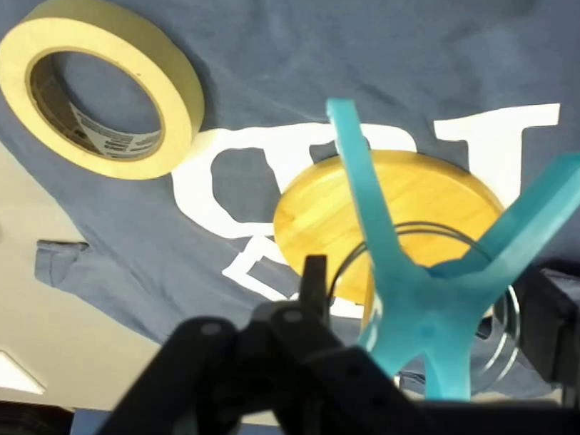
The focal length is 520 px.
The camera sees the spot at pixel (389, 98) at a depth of 11.4 in.
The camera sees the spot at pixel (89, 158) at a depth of 13.7 in.
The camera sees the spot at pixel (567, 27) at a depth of 9.4 in.
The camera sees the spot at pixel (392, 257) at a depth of 5.8 in.
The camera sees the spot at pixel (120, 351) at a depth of 26.3 in.
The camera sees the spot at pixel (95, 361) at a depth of 28.0 in.
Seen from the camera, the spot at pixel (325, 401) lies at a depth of 3.6 in.
